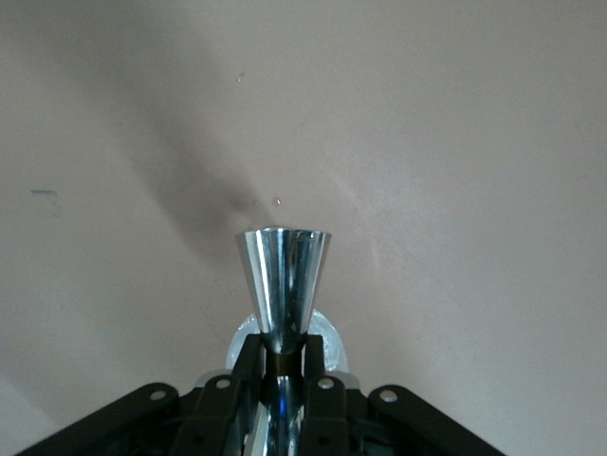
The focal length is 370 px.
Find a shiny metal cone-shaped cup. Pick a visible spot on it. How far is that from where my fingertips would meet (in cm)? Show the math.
Where the fingertips would meet: pixel (283, 371), depth ≈ 16.4 cm
Shiny metal cone-shaped cup: pixel (283, 258), depth ≈ 14.0 cm
Forward = object depth - fingertip depth = 14.0 - 16.4 = -2.4 cm
Right of the fingertips ≈ 0.1 cm
Down from the fingertips ≈ -5.2 cm
Straight-line distance = √(forward² + right² + down²) = √((-2.4)² + 0.1² + (-5.2)²) = 5.7 cm
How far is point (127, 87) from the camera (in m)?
0.29
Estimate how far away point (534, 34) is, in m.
0.30
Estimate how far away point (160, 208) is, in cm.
32.9
